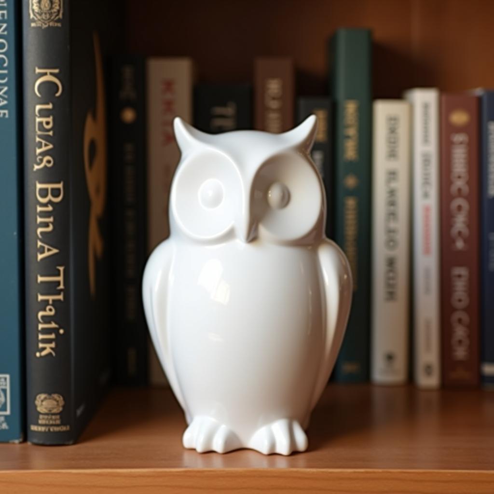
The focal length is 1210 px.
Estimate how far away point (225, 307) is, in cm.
67.1
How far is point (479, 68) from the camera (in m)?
0.871
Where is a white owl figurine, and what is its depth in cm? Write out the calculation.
Position in the image: (246, 288)
Endpoints: (246, 130), (248, 446)
Size in the image = sqrt((248 - 246)^2 + (446 - 130)^2) = 316 px
Real size: about 17.7 cm
Distance from the camera = focal length * real size / size in the image = 1210 * 17.7 / 316 = 67.8 cm
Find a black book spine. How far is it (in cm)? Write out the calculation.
Position in the image: (128, 216)
Endpoints: (126, 56), (130, 384)
Size in the image = sqrt((130 - 126)^2 + (384 - 56)^2) = 328 px
Real size: about 22.1 cm
Distance from the camera = focal length * real size / size in the image = 1210 * 22.1 / 328 = 81.5 cm
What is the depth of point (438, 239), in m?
0.810
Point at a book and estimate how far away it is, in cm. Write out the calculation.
Position in the image: (354, 186)
Endpoints: (351, 28), (356, 382)
Size in the image = sqrt((356 - 351)^2 + (382 - 28)^2) = 354 px
Real size: about 23.8 cm
Distance from the camera = focal length * real size / size in the image = 1210 * 23.8 / 354 = 81.4 cm
